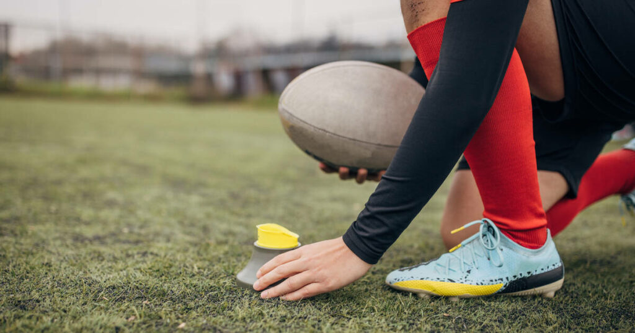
closer to camera: point <615, 163> or the black sleeve cuff near <359, 247>? -> black sleeve cuff near <359, 247>
Identify the one closer to the camera: the white rugby ball near <349, 112> or the blue football boot near <485, 268>. -> blue football boot
Which has the lower depth value, point <352, 270> or point <602, 103>? -> point <352, 270>
Verify: the red compression sock near <500, 148> has smaller depth from the camera than point <333, 142>. True or false? -> true
Report the point-to-point distance between the black sleeve cuff near <359, 247> and point <333, 142>. Use cm. Digits only. -> 33.6
